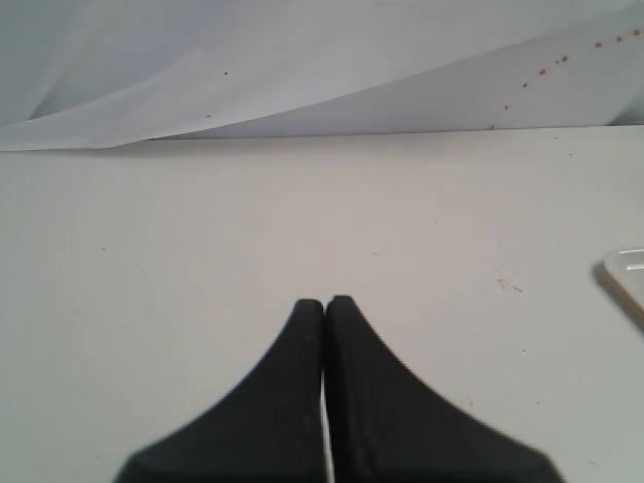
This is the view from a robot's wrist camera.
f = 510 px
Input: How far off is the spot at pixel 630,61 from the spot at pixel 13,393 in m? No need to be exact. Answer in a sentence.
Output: I'd say 0.71 metres.
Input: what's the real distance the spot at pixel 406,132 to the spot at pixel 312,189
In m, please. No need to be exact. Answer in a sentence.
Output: My estimate is 0.20 metres.
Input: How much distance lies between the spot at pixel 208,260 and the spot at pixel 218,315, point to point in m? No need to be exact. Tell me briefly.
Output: Looks like 0.07 metres.
